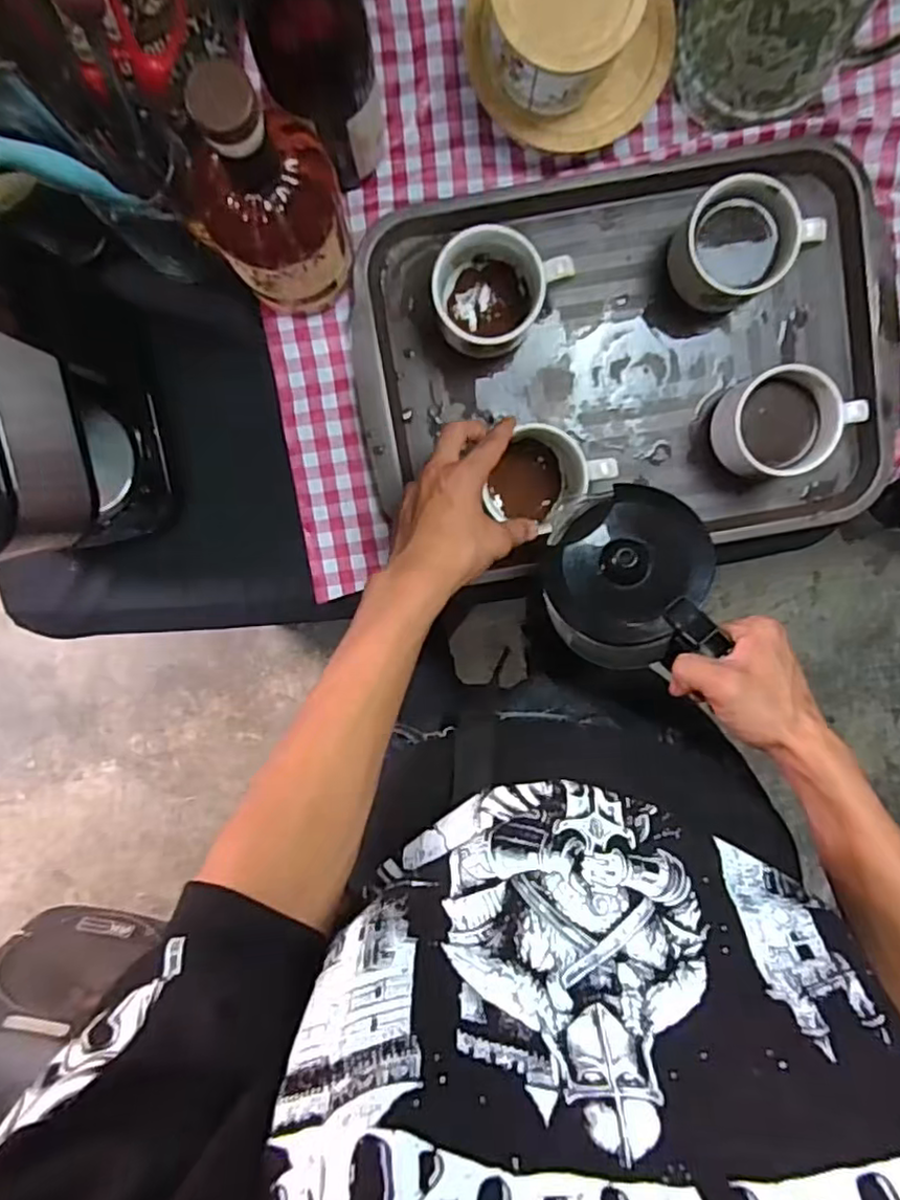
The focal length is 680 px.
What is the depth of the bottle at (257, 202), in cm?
44.5
